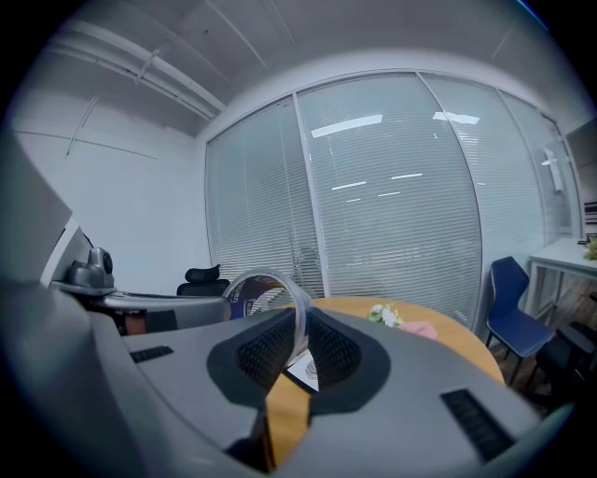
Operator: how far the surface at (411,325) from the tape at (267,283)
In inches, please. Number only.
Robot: 19.9
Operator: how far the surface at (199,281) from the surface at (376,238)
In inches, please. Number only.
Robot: 54.6
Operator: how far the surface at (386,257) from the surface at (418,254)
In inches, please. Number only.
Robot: 7.7
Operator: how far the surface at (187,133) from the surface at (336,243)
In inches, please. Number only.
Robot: 84.1
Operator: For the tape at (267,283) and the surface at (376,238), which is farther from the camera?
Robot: surface at (376,238)
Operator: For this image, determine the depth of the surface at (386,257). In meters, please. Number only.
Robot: 0.752
